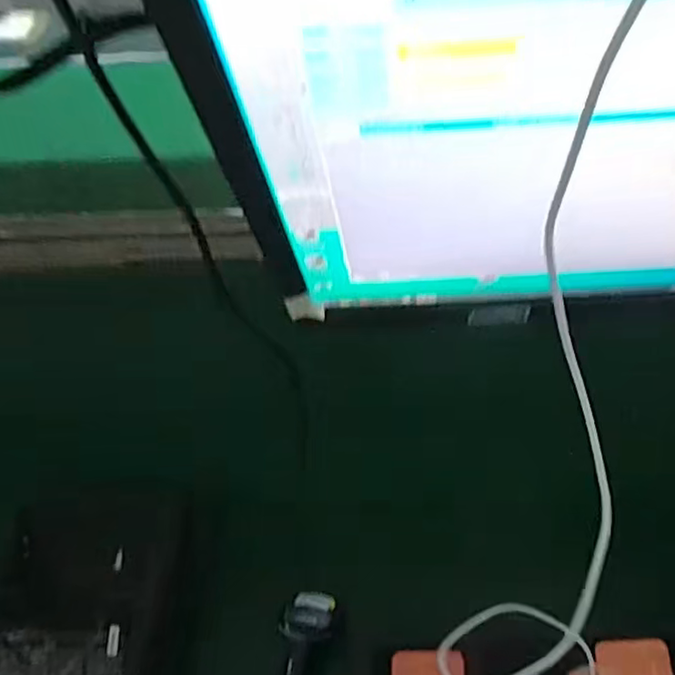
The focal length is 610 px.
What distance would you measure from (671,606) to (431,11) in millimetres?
635

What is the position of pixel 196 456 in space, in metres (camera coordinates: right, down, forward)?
(-0.183, 0.161, 0.802)

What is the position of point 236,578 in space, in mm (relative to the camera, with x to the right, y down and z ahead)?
(-133, 320, 776)

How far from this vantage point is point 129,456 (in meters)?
0.803

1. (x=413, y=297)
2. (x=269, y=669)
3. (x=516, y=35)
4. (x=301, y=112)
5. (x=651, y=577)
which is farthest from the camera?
(x=269, y=669)

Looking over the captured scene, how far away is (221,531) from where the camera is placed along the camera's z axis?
79.2cm

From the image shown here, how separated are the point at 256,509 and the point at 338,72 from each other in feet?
2.184

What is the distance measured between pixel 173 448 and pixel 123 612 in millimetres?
209

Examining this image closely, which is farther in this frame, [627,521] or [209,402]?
[209,402]

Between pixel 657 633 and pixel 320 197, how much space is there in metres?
0.593

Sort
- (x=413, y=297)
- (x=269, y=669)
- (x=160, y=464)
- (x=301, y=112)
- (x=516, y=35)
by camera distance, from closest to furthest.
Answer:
(x=516, y=35)
(x=301, y=112)
(x=413, y=297)
(x=269, y=669)
(x=160, y=464)

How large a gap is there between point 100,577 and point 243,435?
24.4cm

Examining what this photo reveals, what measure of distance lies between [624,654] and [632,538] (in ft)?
0.434

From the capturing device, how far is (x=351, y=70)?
0.784ft

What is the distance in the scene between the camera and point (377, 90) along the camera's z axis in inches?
9.72

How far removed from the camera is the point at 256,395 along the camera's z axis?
0.841 metres

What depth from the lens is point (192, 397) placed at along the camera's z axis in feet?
2.696

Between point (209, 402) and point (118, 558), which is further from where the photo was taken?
point (209, 402)

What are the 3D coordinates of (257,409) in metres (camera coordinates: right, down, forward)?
(-0.107, 0.105, 0.838)

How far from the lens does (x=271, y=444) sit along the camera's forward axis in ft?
2.725

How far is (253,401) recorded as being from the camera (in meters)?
0.841

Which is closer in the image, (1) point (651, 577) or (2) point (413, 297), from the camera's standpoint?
(2) point (413, 297)

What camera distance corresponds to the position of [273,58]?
236 mm
